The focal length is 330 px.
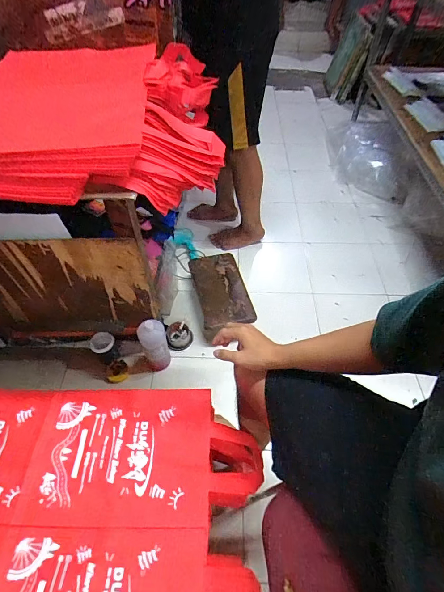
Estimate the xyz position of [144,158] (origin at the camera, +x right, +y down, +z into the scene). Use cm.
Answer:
(-11.6, -20.6, 49.5)

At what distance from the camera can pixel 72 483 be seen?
64.0 centimetres

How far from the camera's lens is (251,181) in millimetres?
1495

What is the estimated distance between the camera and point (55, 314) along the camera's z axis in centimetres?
106.5

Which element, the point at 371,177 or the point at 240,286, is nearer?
the point at 240,286

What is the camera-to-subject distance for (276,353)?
0.567m

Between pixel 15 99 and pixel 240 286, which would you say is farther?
pixel 240 286

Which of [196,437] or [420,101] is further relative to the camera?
[420,101]

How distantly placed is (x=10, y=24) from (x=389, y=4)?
2075 millimetres

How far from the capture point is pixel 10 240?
82.0 cm

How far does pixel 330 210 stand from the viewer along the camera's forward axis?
1.777m

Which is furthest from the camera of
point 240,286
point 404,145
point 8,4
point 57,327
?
point 404,145

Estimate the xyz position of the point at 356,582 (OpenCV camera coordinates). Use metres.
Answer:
(0.189, 0.404, 0.468)

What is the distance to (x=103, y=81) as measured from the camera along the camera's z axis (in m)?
0.627

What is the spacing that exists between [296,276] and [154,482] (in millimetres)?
1239

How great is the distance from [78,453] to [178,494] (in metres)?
0.220

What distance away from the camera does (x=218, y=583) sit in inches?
22.52

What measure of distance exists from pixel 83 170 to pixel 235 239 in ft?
3.766

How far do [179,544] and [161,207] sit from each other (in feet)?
1.918

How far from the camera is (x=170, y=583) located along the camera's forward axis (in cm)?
55.7

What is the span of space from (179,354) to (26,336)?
0.531 m

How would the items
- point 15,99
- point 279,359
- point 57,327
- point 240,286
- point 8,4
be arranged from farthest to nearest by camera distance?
point 240,286 > point 57,327 > point 8,4 > point 15,99 > point 279,359

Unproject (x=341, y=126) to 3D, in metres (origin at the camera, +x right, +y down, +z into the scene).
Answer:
(0.796, -1.129, 2.205)
